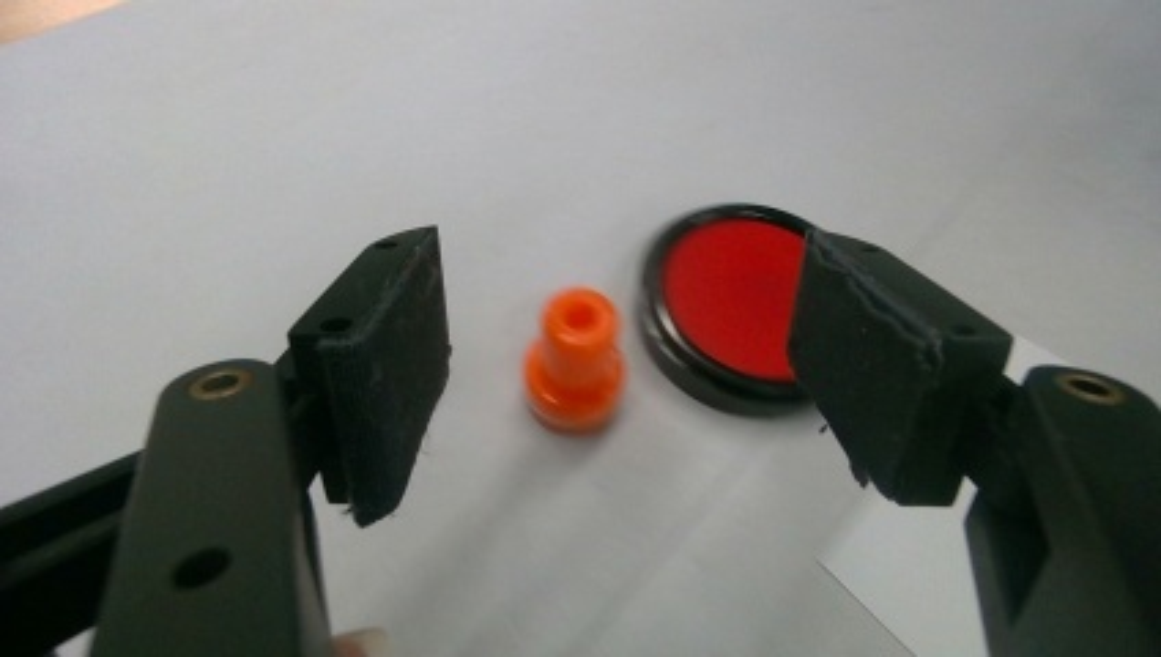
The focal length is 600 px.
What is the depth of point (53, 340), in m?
0.159
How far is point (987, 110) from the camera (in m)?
0.243
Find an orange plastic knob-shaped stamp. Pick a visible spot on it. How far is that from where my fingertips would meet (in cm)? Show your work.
Where the fingertips would meet: pixel (606, 302), depth ≈ 10.8 cm
Orange plastic knob-shaped stamp: pixel (573, 365), depth ≈ 14.4 cm
Ahead = object depth - fingertip depth = 14.4 - 10.8 = 3.6 cm
Right of the fingertips ≈ -0.6 cm
Down from the fingertips ≈ 1.3 cm
Distance = sqrt(ahead^2 + right^2 + down^2) = sqrt(3.6^2 + (-0.6)^2 + 1.3^2) = 3.9 cm
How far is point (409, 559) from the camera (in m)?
0.137
